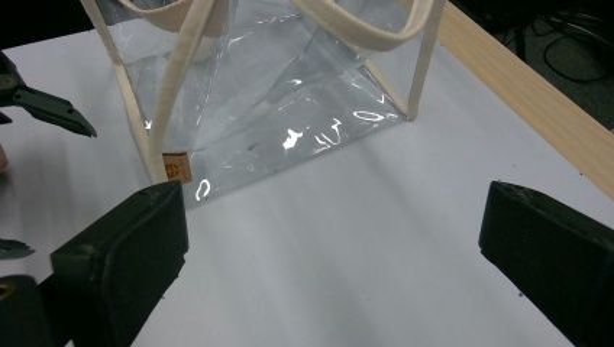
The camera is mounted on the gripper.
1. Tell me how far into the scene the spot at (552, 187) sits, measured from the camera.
27.8 centimeters
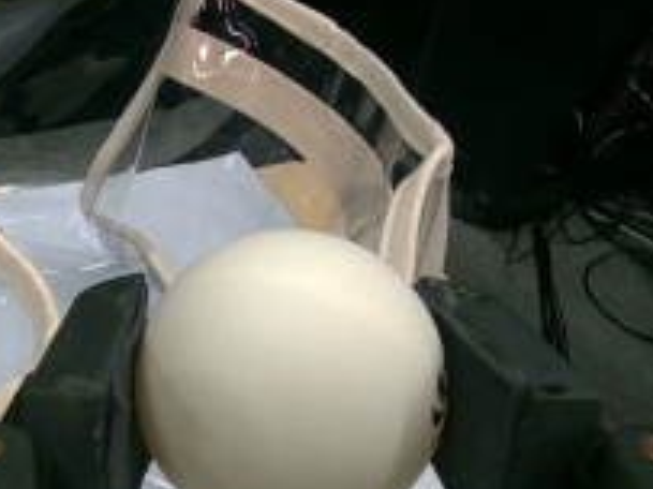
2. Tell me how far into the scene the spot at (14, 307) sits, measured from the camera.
36.6 centimeters
